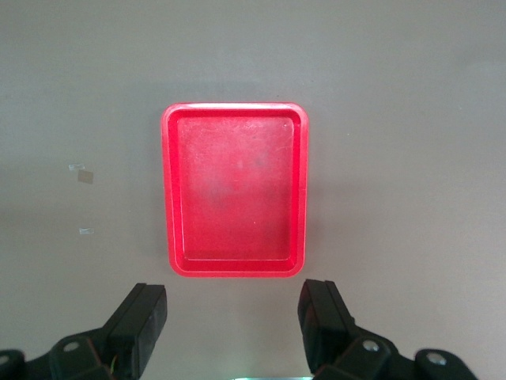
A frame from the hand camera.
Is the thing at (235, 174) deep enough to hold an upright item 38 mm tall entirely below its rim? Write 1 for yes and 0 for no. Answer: 0
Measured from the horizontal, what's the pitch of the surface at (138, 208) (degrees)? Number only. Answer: 0
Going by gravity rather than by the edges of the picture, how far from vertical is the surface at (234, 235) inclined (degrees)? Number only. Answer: 90
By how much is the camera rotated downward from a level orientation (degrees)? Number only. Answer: 79
